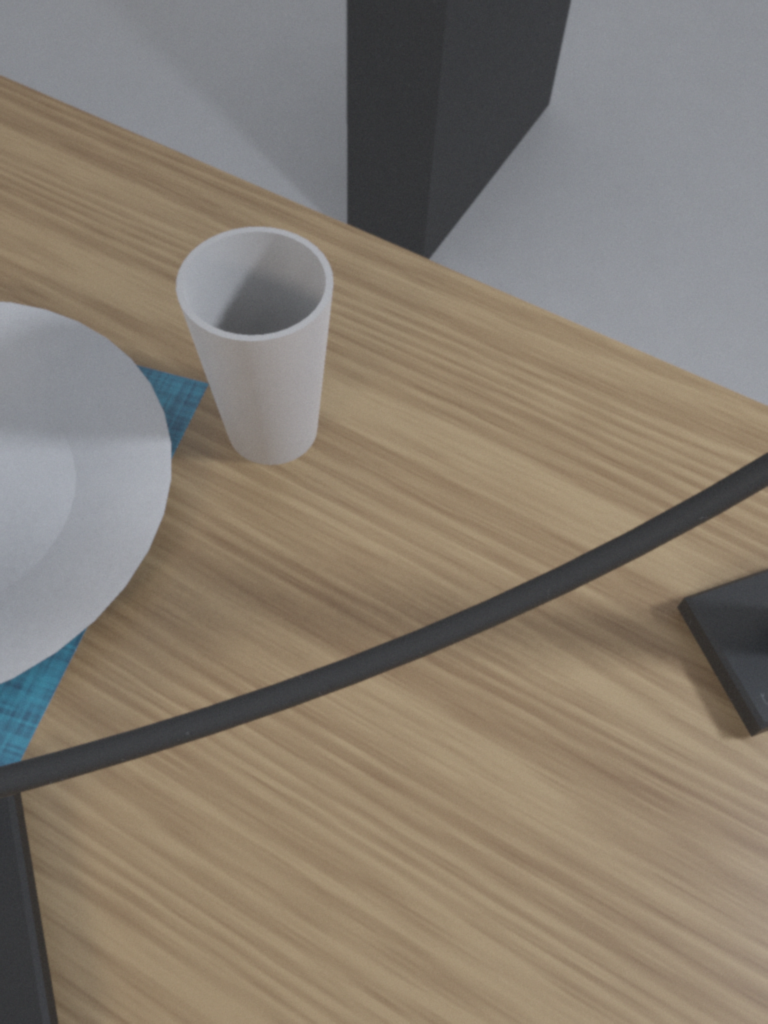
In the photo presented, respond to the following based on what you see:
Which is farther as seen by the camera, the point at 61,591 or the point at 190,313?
the point at 61,591

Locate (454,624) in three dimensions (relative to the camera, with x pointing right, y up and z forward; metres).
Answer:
(0.019, -0.030, 0.246)

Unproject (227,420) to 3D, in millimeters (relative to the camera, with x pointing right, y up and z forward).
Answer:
(-75, 44, 440)

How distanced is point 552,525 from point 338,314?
0.572 ft

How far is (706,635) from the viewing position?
1.343 feet

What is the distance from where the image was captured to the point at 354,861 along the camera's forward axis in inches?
14.50

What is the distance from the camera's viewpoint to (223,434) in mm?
473

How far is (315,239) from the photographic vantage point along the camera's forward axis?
0.548 metres

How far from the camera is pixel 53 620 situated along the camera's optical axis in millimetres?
401

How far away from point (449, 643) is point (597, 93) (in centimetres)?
190.5

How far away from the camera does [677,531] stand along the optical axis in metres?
0.238

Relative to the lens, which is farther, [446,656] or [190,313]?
[446,656]

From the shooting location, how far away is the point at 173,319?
51.2cm

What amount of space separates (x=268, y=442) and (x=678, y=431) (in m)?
0.216

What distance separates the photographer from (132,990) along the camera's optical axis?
342 millimetres

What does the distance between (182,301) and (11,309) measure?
0.160 m

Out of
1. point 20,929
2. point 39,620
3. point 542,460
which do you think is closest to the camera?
point 20,929

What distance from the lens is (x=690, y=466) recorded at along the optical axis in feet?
1.551

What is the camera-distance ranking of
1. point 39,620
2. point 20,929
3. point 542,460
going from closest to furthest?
point 20,929, point 39,620, point 542,460

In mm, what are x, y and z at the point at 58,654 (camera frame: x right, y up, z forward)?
(-145, -64, 408)

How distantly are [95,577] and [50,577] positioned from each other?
23 mm

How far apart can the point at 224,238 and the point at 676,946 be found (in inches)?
13.59
